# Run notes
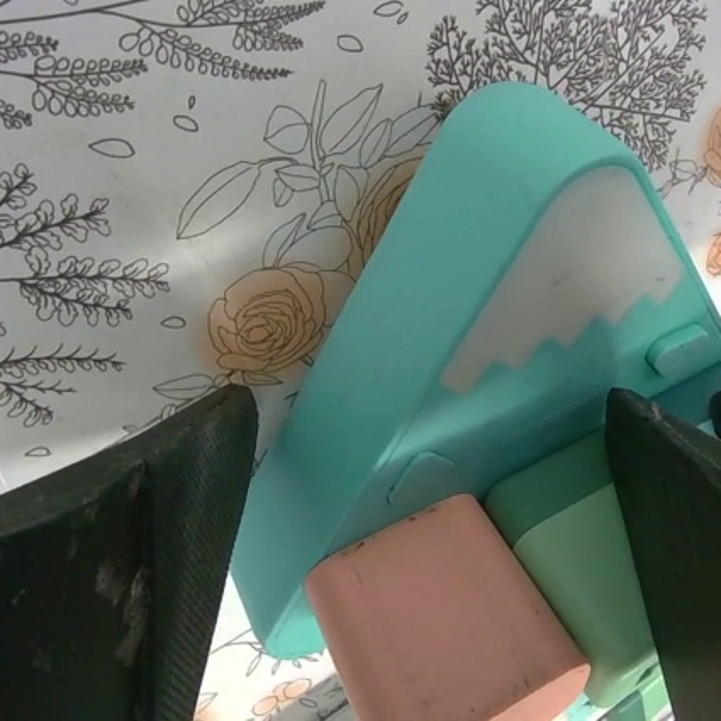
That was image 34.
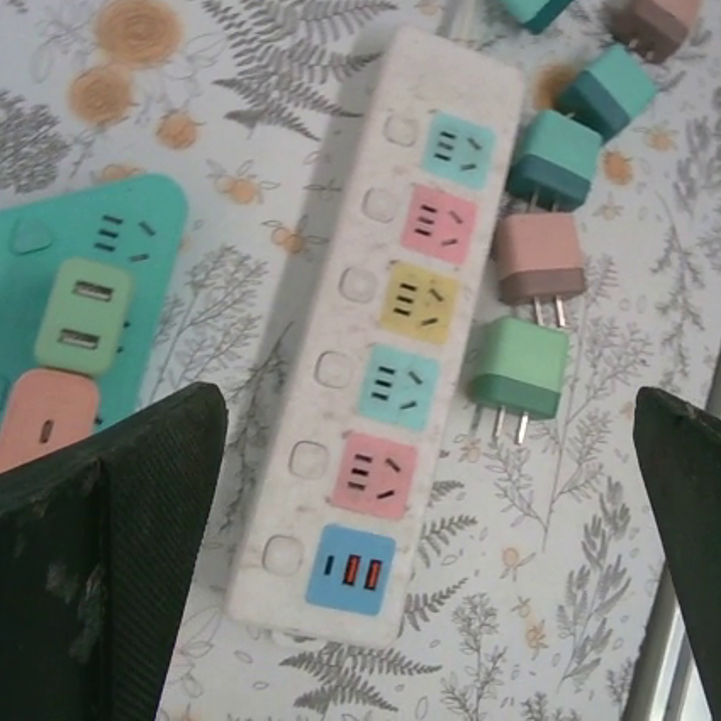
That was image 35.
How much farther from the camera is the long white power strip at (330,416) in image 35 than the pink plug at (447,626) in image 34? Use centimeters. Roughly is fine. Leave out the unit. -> 18
